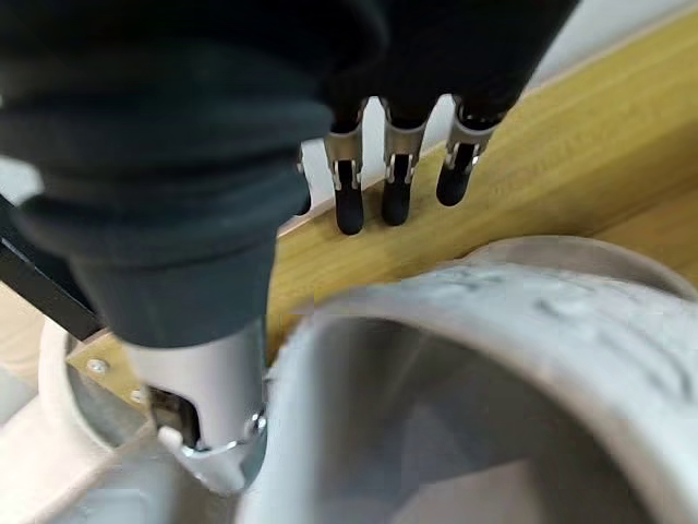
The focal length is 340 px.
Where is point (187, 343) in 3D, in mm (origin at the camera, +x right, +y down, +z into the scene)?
(-28, 13, 67)

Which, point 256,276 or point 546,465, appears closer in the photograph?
point 256,276

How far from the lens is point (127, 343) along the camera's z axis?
0.223 ft

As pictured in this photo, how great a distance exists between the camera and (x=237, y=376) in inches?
2.96

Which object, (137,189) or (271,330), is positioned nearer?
(137,189)

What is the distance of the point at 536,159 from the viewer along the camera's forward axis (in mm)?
131

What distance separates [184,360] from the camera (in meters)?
0.07

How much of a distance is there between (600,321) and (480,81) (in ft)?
0.21

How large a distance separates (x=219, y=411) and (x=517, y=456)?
101mm

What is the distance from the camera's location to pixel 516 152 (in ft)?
0.43

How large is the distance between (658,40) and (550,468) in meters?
0.15

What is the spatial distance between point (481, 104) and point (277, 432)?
3.95 inches

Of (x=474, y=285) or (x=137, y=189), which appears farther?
(x=474, y=285)

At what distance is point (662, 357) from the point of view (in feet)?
0.25

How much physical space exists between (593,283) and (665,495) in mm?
51

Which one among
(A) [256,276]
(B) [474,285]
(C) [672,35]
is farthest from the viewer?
(C) [672,35]

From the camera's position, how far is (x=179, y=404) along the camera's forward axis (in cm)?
7.4

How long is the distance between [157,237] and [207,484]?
7.3cm

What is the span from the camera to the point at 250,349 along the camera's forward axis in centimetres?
7.4

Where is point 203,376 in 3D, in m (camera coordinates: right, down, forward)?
(-0.027, 0.020, 0.071)

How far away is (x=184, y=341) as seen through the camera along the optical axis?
0.218 feet

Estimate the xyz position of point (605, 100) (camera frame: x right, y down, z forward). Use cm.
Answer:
(9.7, -6.3, 12.2)

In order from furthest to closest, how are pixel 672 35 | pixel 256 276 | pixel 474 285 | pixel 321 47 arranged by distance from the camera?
1. pixel 672 35
2. pixel 474 285
3. pixel 256 276
4. pixel 321 47
